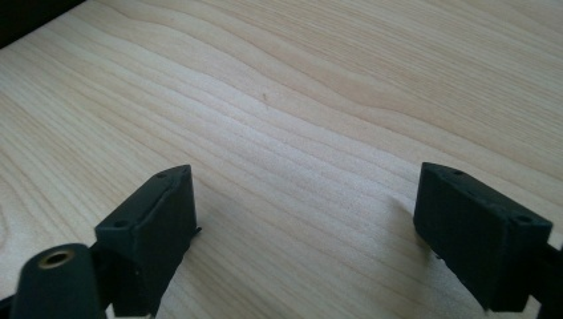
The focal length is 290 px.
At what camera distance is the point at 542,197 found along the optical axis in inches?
4.25

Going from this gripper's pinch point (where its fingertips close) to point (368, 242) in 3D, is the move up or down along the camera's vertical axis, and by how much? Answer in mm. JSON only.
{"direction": "down", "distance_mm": 22}

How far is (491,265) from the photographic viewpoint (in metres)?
0.062

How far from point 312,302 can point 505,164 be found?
0.094 m

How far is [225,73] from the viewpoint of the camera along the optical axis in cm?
13.7

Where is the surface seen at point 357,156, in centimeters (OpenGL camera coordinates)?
(3.1, 0.1, -11.6)

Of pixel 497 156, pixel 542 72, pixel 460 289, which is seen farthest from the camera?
pixel 542 72

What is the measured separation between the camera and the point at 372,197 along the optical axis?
10.8 centimetres

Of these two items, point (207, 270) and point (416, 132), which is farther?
point (416, 132)

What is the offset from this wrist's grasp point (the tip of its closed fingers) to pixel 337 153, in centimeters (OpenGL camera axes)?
(1.4, 0.9, -0.4)

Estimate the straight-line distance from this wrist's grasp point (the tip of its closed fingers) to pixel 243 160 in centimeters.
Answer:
2.5

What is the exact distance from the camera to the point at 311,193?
0.108 m

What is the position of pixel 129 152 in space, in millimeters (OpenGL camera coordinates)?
(-62, 3, -117)

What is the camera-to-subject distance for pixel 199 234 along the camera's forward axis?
10.1 centimetres

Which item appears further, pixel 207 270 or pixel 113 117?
pixel 113 117

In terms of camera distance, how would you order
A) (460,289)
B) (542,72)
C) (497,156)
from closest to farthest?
(460,289) → (497,156) → (542,72)

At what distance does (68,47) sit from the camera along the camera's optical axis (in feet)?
0.480

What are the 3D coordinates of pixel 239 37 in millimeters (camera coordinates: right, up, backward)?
(-21, 63, -150)

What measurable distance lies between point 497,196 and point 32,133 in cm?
16.6

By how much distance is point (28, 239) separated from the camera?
100 millimetres

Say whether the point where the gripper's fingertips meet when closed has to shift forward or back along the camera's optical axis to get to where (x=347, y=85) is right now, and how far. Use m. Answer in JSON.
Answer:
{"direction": "forward", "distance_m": 0.021}

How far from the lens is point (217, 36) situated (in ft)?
0.493

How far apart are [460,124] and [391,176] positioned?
1.67 inches

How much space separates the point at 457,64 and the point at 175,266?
151mm

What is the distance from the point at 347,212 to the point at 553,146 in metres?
0.093

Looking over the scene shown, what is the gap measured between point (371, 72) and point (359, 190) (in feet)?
0.205
